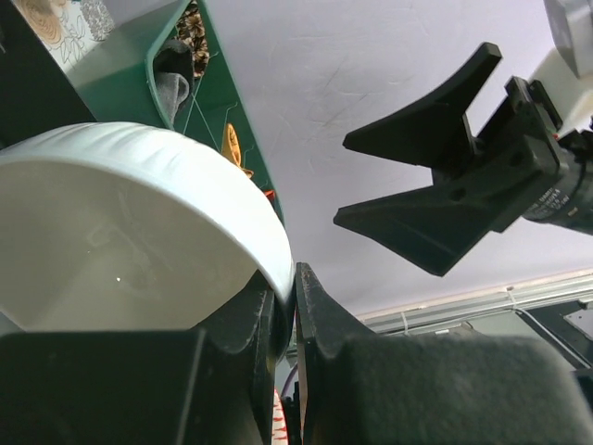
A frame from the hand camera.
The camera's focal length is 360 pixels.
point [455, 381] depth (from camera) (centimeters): 3.1
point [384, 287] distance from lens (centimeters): 70.1
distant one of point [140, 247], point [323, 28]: point [323, 28]
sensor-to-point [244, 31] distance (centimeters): 39.4
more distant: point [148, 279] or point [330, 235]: point [330, 235]
